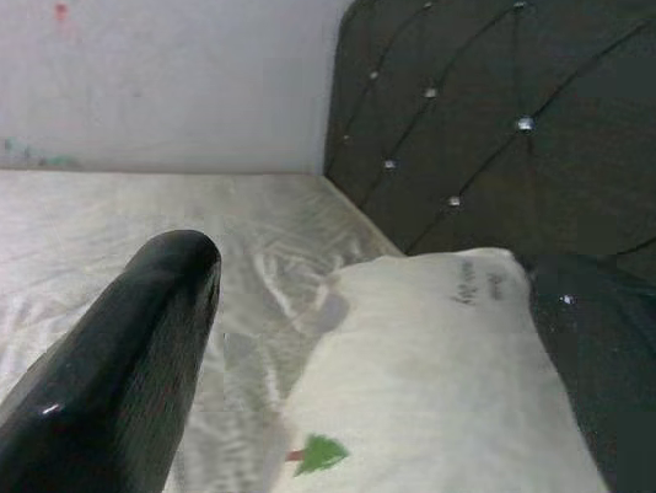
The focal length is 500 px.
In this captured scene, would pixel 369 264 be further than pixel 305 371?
Yes

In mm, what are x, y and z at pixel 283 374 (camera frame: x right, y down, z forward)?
(-61, 177, 704)

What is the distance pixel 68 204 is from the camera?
1101 millimetres

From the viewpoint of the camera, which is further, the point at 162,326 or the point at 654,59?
the point at 654,59

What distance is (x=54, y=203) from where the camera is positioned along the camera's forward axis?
3.602ft

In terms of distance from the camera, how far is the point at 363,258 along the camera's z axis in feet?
3.429

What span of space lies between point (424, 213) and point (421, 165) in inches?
3.80

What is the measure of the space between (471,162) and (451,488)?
0.600m

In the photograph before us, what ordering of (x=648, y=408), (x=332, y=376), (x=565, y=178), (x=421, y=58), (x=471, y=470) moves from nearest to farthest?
1. (x=648, y=408)
2. (x=471, y=470)
3. (x=332, y=376)
4. (x=565, y=178)
5. (x=421, y=58)

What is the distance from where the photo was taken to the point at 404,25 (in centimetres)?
104.9

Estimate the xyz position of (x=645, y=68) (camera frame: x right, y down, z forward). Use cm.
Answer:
(37.6, -21.1, 57.1)

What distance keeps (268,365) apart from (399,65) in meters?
0.699

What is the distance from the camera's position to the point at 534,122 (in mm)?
722

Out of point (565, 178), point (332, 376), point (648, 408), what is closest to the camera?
point (648, 408)

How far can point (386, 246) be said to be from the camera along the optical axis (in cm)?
110.3

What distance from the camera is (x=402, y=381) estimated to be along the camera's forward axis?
18.71 inches

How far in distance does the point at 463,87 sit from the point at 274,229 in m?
0.500

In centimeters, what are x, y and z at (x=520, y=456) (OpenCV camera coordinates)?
(15.9, 17.3, 41.1)

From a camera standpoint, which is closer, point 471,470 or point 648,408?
point 648,408

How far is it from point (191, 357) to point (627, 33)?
0.707 meters

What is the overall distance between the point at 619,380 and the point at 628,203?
612 millimetres

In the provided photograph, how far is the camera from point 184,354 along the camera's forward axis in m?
0.083

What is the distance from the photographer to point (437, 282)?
2.118 ft
